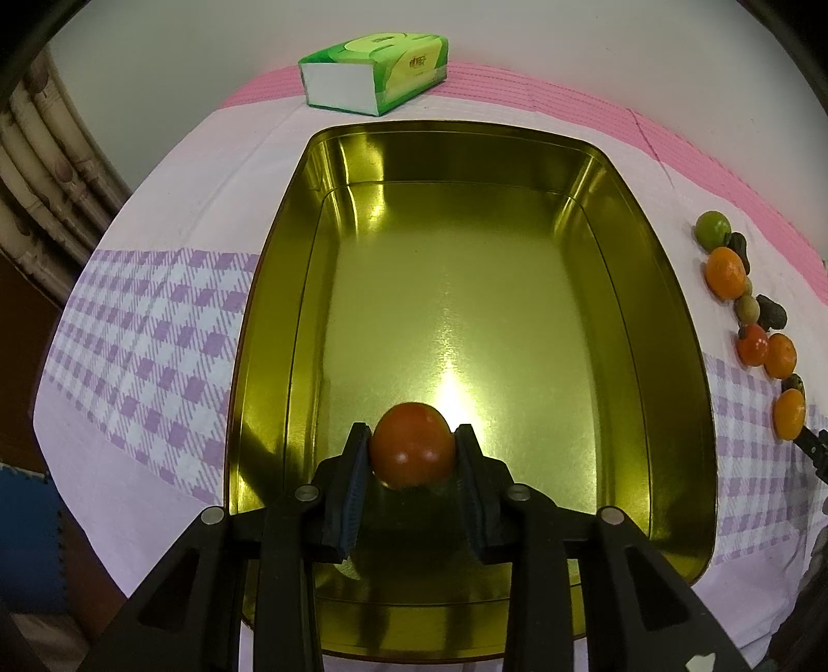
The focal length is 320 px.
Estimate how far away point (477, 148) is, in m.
0.159
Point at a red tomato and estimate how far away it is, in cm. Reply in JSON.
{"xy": [412, 442], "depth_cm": 10.2}
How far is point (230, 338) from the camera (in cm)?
14.9
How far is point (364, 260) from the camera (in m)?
0.165
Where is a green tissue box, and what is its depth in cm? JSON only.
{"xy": [372, 78], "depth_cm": 19.4}
